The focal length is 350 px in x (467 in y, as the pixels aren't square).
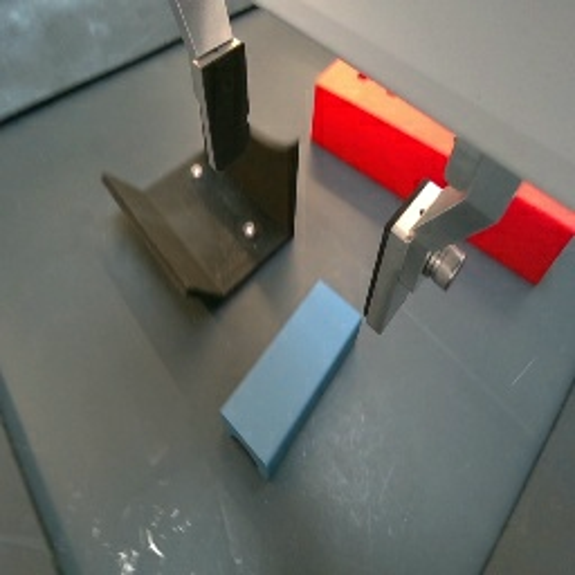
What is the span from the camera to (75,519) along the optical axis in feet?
0.65

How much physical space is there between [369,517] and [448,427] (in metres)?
0.07

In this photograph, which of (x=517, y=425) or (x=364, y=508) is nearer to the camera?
(x=364, y=508)

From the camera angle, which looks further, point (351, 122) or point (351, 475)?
point (351, 122)

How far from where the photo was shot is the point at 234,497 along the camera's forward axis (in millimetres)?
207

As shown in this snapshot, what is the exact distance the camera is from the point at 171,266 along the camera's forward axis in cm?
23.9

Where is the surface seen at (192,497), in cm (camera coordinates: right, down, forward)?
(-5.3, 9.3, 20.7)

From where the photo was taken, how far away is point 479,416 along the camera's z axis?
0.23 meters

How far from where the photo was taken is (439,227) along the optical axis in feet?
0.33

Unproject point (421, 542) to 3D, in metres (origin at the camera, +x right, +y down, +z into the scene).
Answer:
(0.080, 0.110, 0.199)

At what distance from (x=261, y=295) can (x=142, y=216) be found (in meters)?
0.10

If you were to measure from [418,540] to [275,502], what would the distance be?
3.31 inches

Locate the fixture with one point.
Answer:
(214, 216)

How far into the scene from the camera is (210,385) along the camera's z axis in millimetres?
239

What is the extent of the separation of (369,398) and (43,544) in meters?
0.20

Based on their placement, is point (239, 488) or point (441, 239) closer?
point (441, 239)

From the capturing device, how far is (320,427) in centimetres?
22.8

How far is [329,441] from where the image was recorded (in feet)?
0.73
